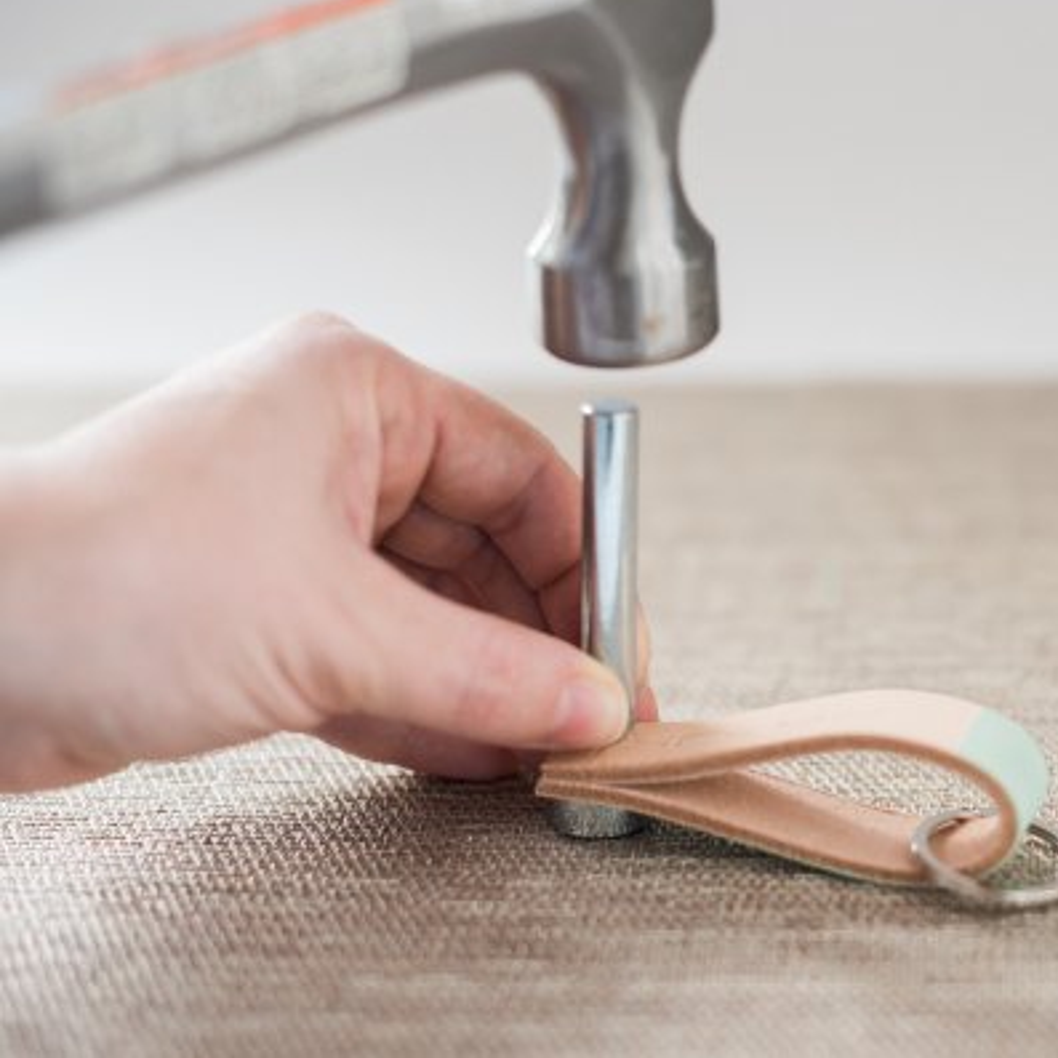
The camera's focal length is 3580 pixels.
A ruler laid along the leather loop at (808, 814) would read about 8.2 cm.
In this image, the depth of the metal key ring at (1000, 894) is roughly 57.3 cm.
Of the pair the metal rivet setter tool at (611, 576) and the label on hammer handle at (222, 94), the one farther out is the metal rivet setter tool.
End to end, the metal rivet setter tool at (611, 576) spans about 7.0 cm.
